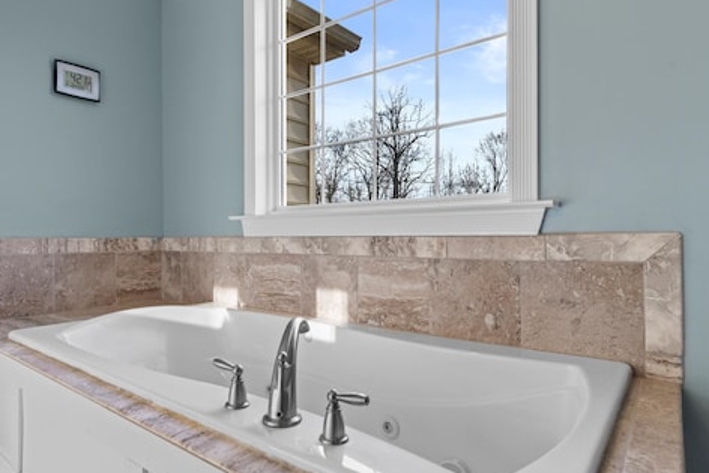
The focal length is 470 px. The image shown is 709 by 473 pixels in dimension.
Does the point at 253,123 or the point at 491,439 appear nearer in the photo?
the point at 491,439

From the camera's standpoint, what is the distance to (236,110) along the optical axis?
2.60m

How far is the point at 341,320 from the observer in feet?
7.14

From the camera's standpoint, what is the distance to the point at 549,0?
1.64 meters

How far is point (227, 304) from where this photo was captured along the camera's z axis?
2.64 m

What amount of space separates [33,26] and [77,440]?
7.27 ft

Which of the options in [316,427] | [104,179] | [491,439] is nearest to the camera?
[316,427]

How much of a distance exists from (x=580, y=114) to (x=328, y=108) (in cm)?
123

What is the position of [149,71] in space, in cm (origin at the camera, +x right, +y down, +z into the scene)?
(-132, -107, 292)

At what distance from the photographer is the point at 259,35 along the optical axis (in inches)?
97.9

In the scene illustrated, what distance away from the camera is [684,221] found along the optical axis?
143cm

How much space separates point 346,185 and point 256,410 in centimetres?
145

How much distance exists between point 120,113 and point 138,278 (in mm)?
1032

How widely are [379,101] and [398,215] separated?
61cm

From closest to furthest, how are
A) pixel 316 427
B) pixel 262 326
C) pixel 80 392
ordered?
1. pixel 316 427
2. pixel 80 392
3. pixel 262 326

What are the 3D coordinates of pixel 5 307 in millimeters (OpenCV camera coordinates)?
(-1784, 359, 2293)

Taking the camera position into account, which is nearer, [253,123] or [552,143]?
[552,143]

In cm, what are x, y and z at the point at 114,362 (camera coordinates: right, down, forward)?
(-73, 38, 139)

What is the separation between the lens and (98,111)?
2.66 meters

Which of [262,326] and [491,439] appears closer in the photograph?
[491,439]

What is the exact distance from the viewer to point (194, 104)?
111 inches

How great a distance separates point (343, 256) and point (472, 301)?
633 millimetres

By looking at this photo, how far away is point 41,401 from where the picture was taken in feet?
4.66
